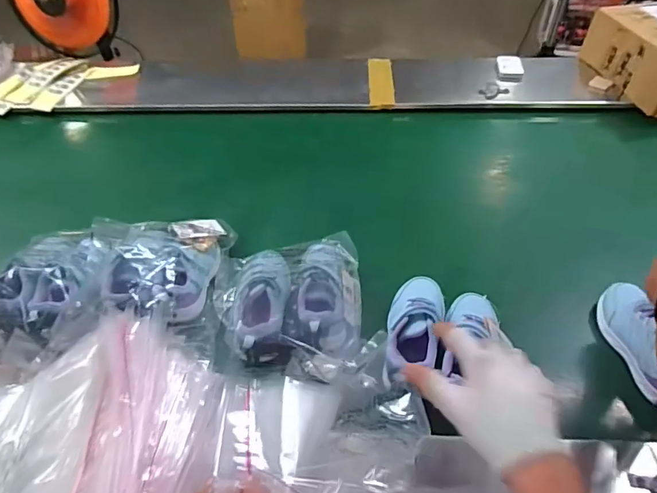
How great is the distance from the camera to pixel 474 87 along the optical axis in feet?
3.587

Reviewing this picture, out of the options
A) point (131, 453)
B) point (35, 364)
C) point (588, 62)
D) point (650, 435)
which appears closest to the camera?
point (131, 453)

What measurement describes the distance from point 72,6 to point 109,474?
134.7 cm

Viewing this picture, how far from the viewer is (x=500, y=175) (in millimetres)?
1061

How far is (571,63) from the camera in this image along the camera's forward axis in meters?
1.108

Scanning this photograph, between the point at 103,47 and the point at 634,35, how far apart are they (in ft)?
4.634

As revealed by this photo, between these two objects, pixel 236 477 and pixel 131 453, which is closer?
pixel 236 477

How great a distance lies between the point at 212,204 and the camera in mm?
1055

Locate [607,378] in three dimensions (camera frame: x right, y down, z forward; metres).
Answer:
(0.376, 0.178, 0.608)

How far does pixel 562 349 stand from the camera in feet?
3.142

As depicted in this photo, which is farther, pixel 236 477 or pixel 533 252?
pixel 533 252

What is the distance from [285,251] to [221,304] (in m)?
0.126

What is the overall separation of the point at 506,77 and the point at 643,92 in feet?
0.946

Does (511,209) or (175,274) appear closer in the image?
(175,274)

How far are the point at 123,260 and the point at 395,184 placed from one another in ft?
2.115

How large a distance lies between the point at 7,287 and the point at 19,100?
677 mm

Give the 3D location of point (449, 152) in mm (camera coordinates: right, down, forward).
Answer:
(286, -221, 1081)

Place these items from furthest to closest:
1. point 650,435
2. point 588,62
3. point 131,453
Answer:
point 588,62, point 650,435, point 131,453

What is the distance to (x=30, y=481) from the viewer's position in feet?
1.199

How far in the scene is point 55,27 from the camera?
1.295 metres

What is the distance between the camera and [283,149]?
1.066 meters

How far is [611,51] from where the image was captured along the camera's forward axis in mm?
1067

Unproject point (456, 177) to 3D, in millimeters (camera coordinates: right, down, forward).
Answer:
(301, -160, 1076)
